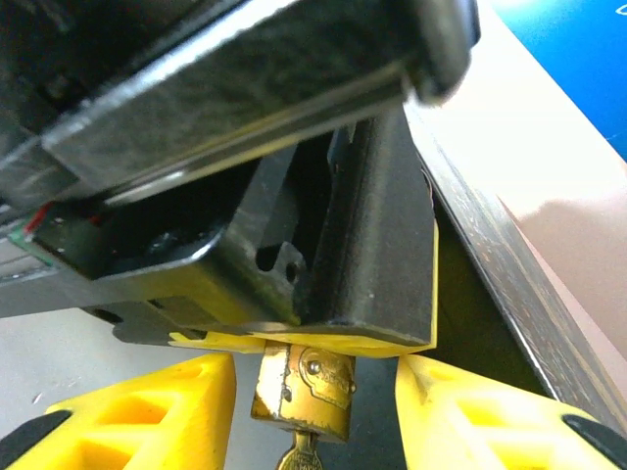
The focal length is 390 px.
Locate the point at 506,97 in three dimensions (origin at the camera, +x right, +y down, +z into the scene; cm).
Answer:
(26.0, -18.0, 50.3)

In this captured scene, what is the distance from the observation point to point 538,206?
1.699 feet

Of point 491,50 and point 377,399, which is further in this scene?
point 491,50

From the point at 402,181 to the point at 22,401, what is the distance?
0.147 meters

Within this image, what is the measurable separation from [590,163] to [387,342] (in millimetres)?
534

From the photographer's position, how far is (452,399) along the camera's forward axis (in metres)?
0.069

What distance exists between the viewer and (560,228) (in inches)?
20.07

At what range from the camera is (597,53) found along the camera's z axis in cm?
43.7

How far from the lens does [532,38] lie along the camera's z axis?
0.468 m

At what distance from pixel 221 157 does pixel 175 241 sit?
1.6 centimetres

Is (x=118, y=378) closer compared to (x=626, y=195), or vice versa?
(x=118, y=378)

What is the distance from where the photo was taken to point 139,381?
0.248 feet

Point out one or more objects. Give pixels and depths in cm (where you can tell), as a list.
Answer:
- brass padlock (304, 387): 8.1 cm
- key (298, 456)

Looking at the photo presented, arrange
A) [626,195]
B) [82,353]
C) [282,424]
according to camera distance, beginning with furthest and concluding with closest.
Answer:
[626,195]
[82,353]
[282,424]

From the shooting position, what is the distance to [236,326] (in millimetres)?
60

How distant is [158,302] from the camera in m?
0.058

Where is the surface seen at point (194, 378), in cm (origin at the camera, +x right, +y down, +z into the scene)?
(-2.3, 2.9, 7.7)

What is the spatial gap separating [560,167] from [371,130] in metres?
0.521
